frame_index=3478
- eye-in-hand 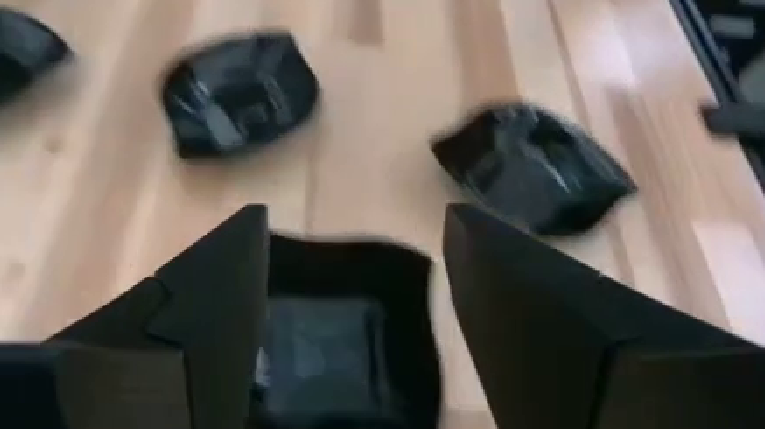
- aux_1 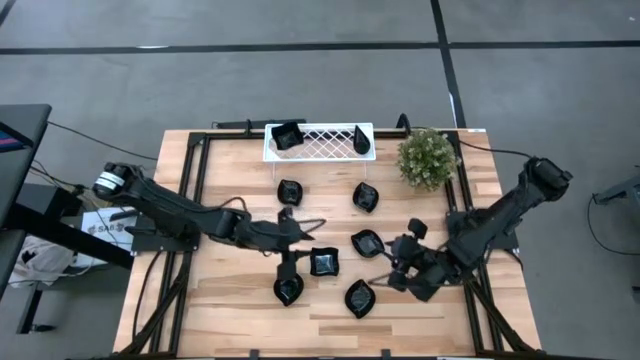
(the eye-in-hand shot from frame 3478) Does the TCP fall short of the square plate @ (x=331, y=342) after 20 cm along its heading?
no

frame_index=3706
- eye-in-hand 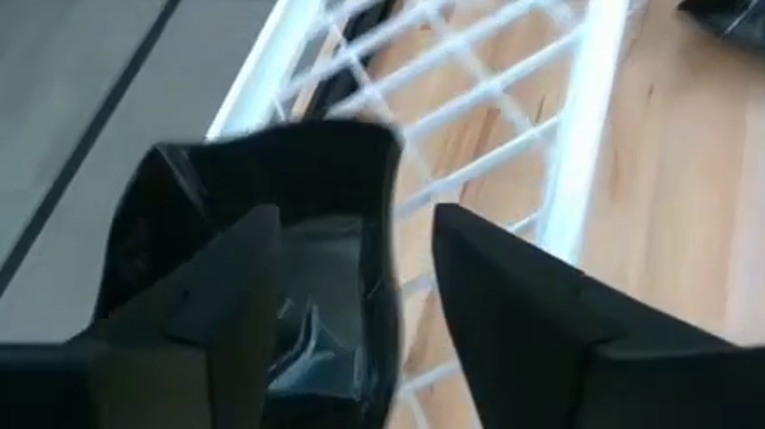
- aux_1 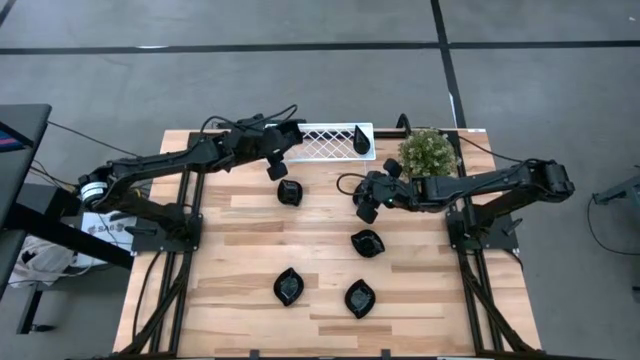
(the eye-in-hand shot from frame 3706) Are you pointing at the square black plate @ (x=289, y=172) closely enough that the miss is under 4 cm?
yes

